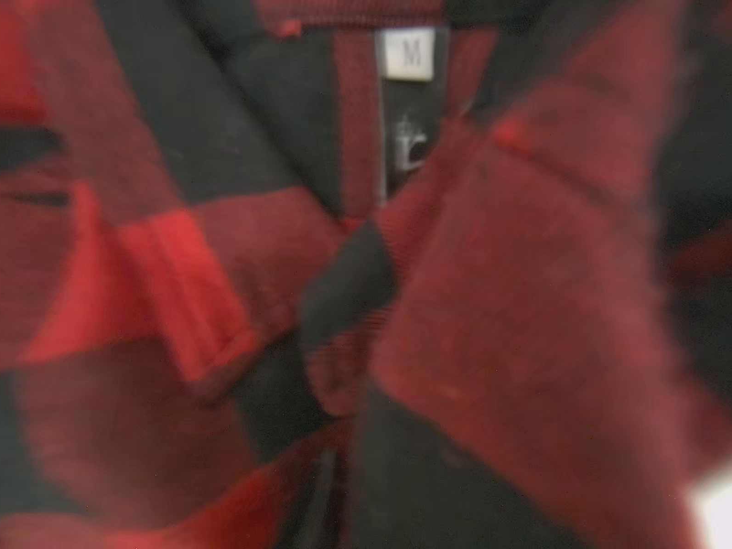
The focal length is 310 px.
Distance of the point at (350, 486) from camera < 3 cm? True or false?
False
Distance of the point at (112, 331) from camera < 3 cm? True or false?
False
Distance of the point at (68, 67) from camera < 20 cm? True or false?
True
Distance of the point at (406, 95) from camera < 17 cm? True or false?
True
